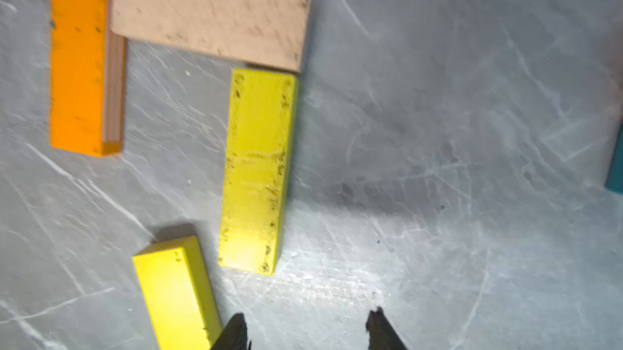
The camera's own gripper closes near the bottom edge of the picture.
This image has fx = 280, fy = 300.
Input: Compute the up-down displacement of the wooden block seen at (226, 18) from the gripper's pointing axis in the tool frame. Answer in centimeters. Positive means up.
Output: 8.8
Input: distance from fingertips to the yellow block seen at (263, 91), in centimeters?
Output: 9.0
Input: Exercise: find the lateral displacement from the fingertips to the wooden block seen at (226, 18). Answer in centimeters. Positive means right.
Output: -3.7
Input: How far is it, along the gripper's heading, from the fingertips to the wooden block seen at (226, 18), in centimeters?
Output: 7.3
